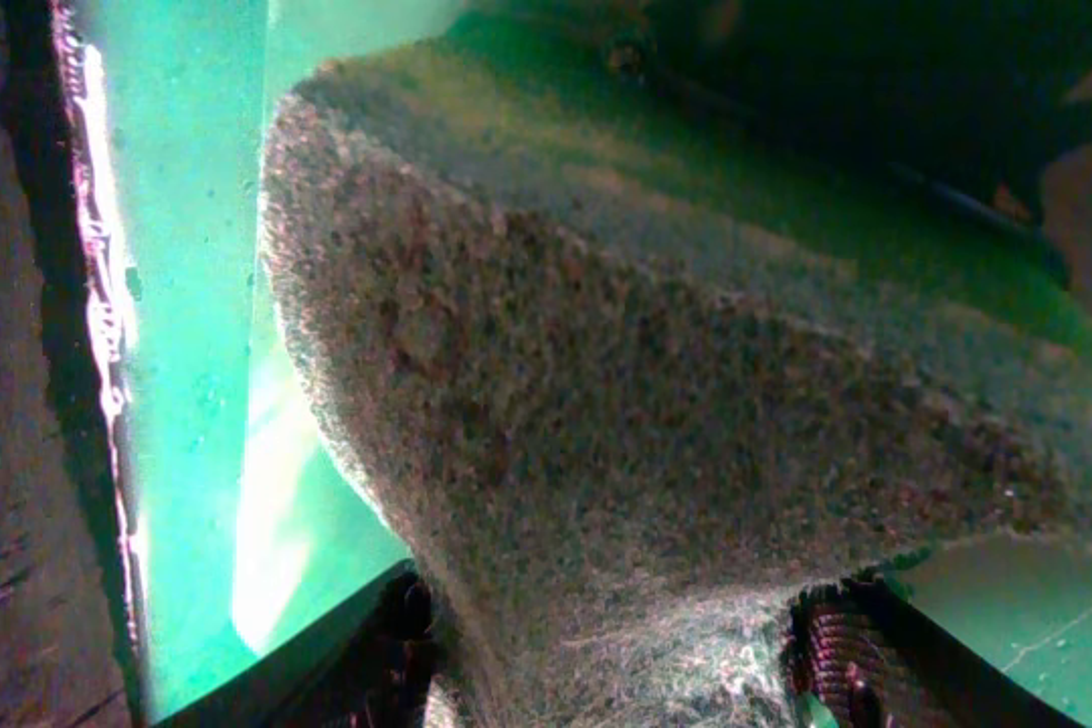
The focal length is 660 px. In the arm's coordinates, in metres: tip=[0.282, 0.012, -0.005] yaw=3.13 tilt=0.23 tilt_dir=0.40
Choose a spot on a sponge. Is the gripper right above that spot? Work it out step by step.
Sponge: pixel (646, 385)
Going straight down, the gripper lands at: (623, 598)
Gap right in the image ≈ 0.004 m
Gap up in the image ≈ 0.044 m
Image right, in the arm's axes = (cos(yaw), sin(yaw)) = (cos(3.13), sin(3.13)) = (-1.000, 0.012)
Image up, in the arm's axes = (-sin(yaw), cos(yaw)) = (-0.012, -1.000)
Move = gap right × image right + gap up × image up = 0.004 × (-1.000, 0.012) + 0.044 × (-0.012, -1.000) = (-0.005, -0.044) m
Target = tip + move = (0.282, 0.012) + (-0.005, -0.044) = (0.277, -0.032) m
Distance to move = √((-0.005)² + (-0.044)²) = 0.044 m
Lined up (within 0.02 m)? 0.044 ≥ 0.02, so no
